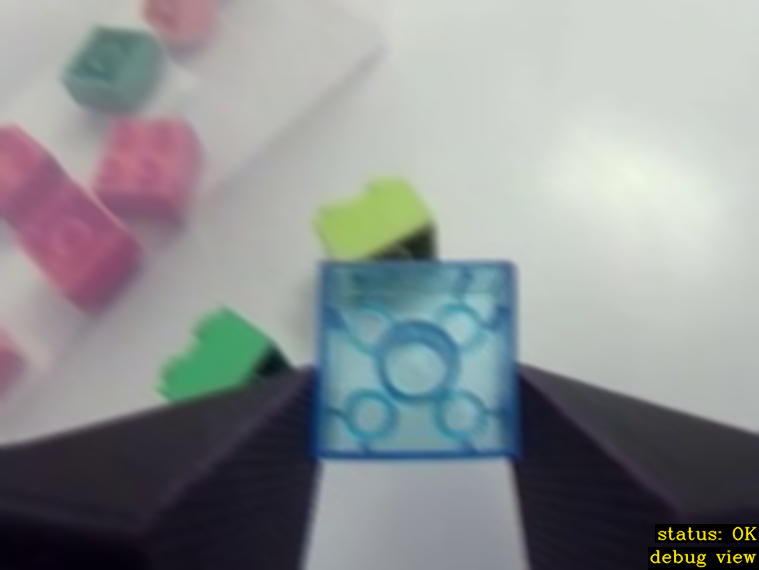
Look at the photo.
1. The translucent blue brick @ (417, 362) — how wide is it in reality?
32 mm
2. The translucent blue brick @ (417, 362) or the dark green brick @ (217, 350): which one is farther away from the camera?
the dark green brick
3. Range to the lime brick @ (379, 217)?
196 mm
